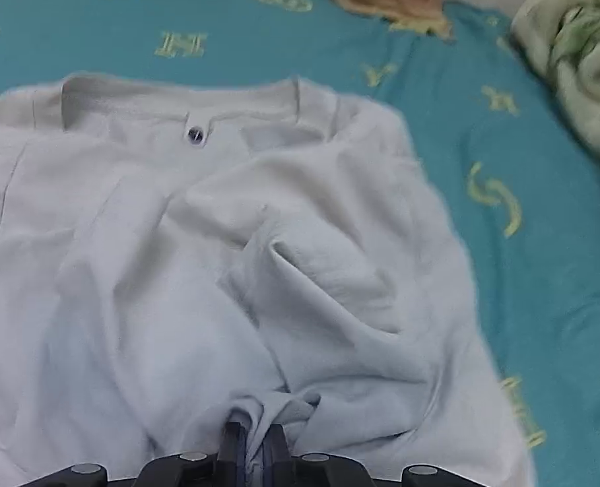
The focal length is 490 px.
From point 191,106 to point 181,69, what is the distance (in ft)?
0.232

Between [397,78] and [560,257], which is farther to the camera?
[397,78]

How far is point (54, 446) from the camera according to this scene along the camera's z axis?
0.466 ft

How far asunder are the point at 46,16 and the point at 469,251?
44.8cm

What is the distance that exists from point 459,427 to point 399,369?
1.38 inches

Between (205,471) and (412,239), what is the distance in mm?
156

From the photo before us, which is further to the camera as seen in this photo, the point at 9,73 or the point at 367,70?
the point at 367,70

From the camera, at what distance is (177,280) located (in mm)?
173

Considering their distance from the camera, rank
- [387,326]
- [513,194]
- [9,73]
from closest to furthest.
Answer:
[387,326] < [9,73] < [513,194]

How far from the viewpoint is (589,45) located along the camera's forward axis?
524 millimetres

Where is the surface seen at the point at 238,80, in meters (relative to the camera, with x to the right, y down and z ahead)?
(-0.047, -0.134, 0.384)

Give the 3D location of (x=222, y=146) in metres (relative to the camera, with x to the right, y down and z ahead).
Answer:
(-0.049, -0.063, 0.310)

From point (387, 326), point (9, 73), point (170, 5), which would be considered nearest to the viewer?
point (387, 326)

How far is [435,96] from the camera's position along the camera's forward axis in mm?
497

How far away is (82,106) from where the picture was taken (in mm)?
290

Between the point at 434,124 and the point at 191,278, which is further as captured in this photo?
the point at 434,124

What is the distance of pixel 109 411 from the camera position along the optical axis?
0.153 meters

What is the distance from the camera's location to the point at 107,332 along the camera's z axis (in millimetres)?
157

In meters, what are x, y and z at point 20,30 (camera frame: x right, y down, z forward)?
(-0.260, -0.218, 0.388)

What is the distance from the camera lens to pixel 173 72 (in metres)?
0.371

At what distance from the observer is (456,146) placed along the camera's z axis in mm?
431

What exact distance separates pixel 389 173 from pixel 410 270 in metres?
0.048

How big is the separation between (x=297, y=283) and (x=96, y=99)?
0.219 metres
